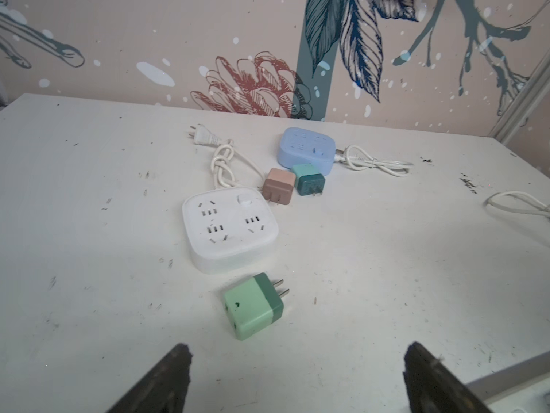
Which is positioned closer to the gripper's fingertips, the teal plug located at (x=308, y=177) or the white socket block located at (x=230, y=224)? The white socket block
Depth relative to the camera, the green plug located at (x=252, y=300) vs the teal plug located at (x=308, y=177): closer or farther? Closer
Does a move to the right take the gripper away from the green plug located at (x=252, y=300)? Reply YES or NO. YES
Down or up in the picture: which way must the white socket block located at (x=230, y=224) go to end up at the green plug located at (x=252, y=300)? Down
